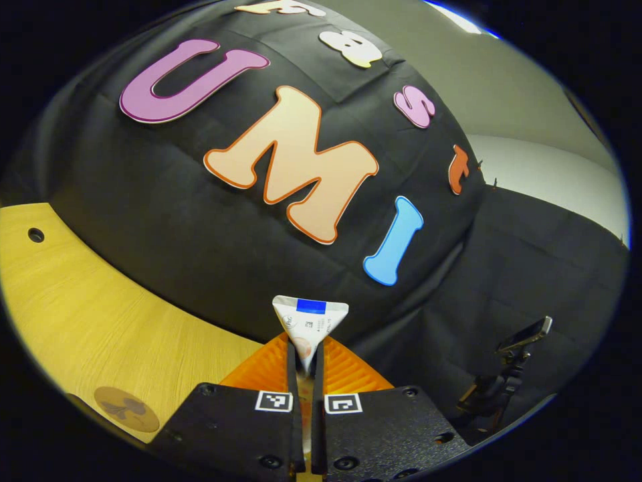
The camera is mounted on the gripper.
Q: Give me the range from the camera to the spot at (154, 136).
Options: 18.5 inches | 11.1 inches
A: 11.1 inches
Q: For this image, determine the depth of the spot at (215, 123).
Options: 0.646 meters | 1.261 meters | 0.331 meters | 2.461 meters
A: 0.331 meters
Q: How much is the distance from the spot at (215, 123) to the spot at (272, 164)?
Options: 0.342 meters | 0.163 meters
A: 0.163 meters
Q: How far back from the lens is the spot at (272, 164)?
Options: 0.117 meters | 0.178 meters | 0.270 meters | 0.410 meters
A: 0.410 meters
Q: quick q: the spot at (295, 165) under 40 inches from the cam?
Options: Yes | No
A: Yes
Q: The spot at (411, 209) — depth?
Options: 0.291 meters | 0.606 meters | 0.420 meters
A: 0.606 meters
